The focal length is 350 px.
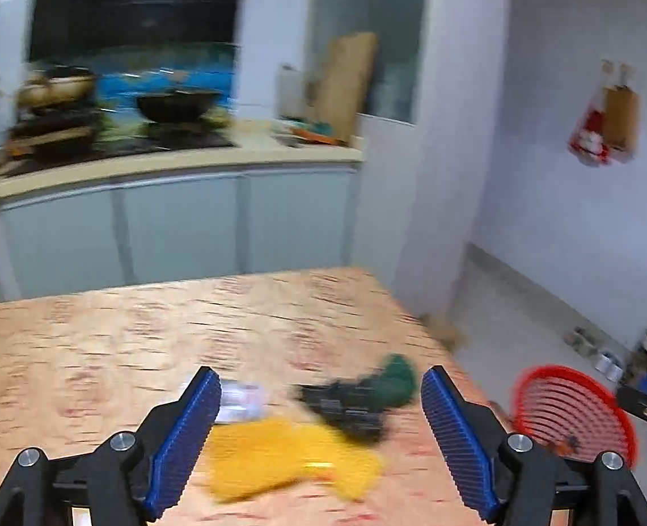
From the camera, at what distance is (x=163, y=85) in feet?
3.873

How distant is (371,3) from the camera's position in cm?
92.7

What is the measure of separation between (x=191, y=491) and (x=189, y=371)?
0.139 meters

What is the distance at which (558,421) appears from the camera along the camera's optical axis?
1.333ft

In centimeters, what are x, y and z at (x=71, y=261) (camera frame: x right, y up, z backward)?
(-71.6, 1.5, -80.7)

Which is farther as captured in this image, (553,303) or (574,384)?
(553,303)

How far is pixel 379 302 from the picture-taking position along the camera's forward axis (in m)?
0.498

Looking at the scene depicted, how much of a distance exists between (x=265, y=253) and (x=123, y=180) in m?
0.503

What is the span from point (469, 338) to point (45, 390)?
164.8 centimetres

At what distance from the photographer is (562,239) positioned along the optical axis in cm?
176.4

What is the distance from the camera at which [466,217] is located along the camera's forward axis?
109.1 centimetres

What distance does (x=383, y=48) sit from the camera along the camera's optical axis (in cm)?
93.3

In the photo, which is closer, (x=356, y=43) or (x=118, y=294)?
(x=118, y=294)

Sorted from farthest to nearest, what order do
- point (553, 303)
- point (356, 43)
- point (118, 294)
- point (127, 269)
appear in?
1. point (553, 303)
2. point (356, 43)
3. point (127, 269)
4. point (118, 294)

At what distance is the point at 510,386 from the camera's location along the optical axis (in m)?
1.273

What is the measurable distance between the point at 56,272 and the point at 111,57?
2.852ft

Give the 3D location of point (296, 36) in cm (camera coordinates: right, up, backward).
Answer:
(-11.6, 101.8, -132.5)

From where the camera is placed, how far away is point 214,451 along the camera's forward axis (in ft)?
0.771

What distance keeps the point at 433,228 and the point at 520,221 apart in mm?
1380

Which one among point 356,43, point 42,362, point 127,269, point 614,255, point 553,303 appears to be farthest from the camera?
point 553,303

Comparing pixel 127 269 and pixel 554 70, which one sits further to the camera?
pixel 554 70

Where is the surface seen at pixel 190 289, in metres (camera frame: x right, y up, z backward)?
(-0.189, -0.036, -0.472)

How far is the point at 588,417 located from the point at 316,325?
432 millimetres
